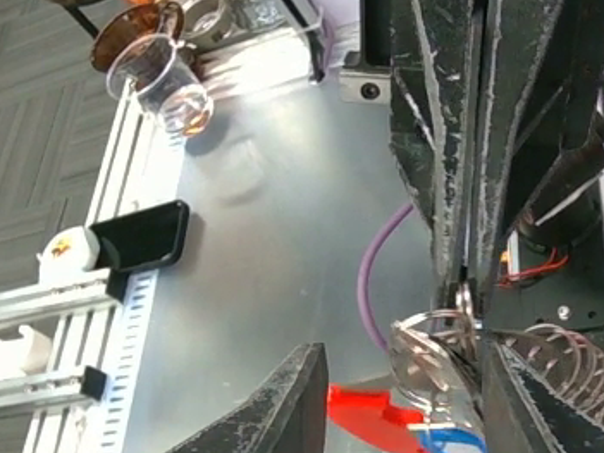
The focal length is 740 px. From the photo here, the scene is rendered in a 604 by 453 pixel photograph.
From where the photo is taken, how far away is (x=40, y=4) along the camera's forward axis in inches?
122.80

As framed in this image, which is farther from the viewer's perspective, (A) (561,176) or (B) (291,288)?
(B) (291,288)

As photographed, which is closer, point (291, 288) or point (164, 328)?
point (291, 288)

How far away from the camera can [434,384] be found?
170 millimetres

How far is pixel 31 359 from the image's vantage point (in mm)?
820

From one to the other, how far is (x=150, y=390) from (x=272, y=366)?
13.4cm

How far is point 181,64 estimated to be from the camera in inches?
33.14

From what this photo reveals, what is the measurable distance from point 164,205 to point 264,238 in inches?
5.33

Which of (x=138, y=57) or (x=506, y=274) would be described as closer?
(x=506, y=274)

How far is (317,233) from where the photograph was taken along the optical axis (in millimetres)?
724

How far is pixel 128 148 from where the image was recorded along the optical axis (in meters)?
0.95

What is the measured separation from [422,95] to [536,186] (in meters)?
0.04

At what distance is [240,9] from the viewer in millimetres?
917

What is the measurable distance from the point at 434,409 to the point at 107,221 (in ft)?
2.40

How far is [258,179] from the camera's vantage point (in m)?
0.80

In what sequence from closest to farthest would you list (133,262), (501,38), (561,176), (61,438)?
(501,38), (561,176), (61,438), (133,262)

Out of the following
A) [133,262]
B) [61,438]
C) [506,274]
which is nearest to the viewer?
[506,274]

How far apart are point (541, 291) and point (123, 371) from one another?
0.42 m

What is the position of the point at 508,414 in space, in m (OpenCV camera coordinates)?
(0.031, 0.028, 0.106)

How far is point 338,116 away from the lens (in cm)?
79.1

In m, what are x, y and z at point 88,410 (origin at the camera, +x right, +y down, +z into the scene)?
(-0.205, 0.181, 0.750)

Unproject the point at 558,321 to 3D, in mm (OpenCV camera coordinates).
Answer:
(197, 73, 547)

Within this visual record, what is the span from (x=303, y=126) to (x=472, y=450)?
65.2 cm
